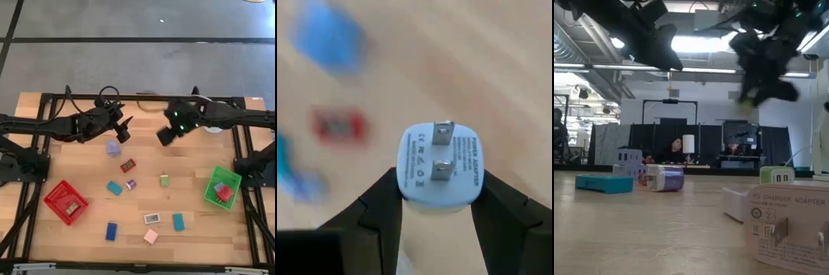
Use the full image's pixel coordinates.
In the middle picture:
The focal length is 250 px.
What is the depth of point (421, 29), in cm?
26.8
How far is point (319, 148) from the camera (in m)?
0.312
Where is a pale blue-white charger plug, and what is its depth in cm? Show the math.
Location: (440, 165)
Opposite edges: (440, 121), (440, 208)
Size in pixels = 208 − 121 = 87 px
Real size ≈ 2.9 cm
Distance from the camera = focal length × real size / size in pixels = 250 × 2.9 / 87 = 8.3 cm
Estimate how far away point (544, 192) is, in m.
0.219
